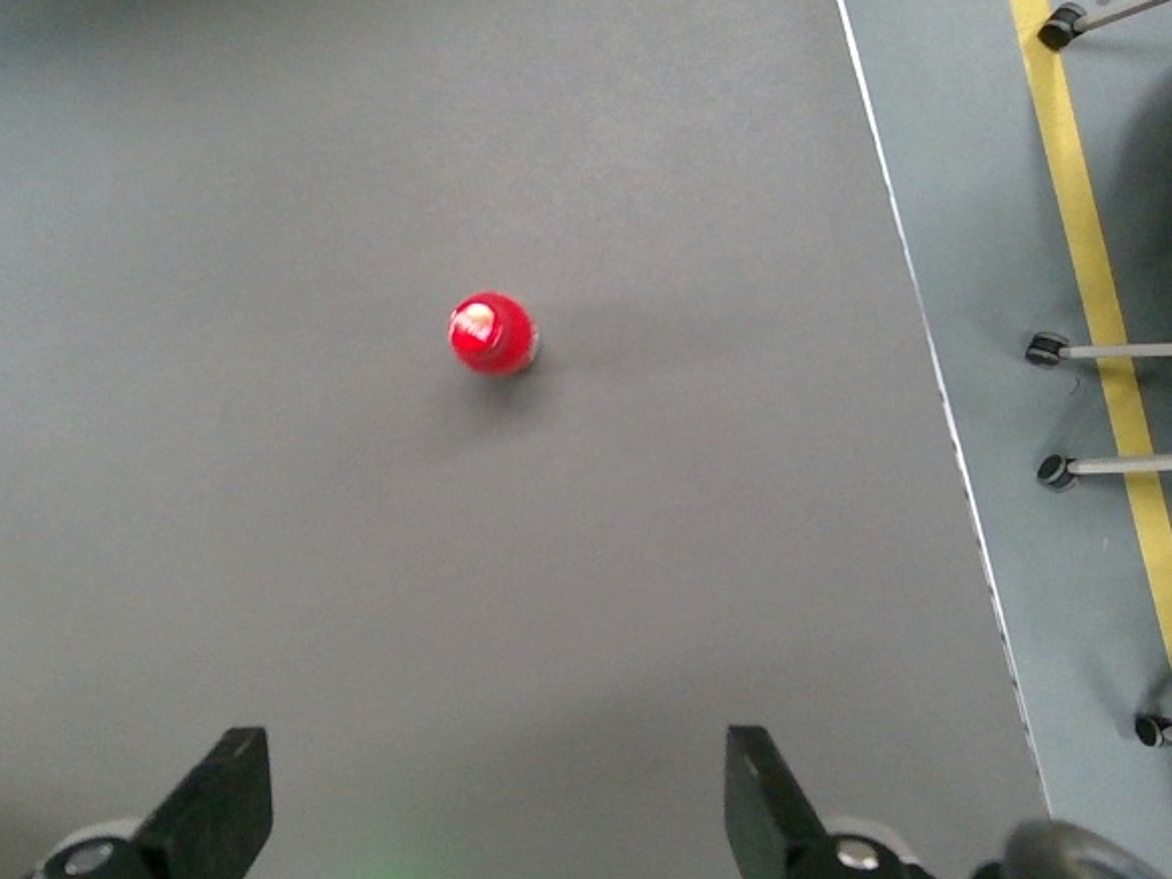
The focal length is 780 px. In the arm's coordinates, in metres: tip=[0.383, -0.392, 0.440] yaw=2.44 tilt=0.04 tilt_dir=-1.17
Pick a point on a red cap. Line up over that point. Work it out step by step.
Red cap: pixel (489, 334)
Spot straight below the gripper: (547, 477)
Error right in the picture ≈ -0.027 m
Error up in the picture ≈ 0.100 m
Picture right, in the arm's axes = (cos(yaw), sin(yaw)) = (cos(2.44), sin(2.44)) = (-0.764, 0.645)
Picture up, in the arm's axes = (-sin(yaw), cos(yaw)) = (-0.645, -0.764)
Move = error right × picture right + error up × picture up = -0.027 × (-0.764, 0.645) + 0.100 × (-0.645, -0.764) = (-0.044, -0.094) m
New position = tip + move = (0.383, -0.392) + (-0.044, -0.094) = (0.339, -0.486) m
Length of the move = √((-0.044)² + (-0.094)²) = 0.104 m
Lined up already (within 0.02 m)? 0.104 ≥ 0.02, so no
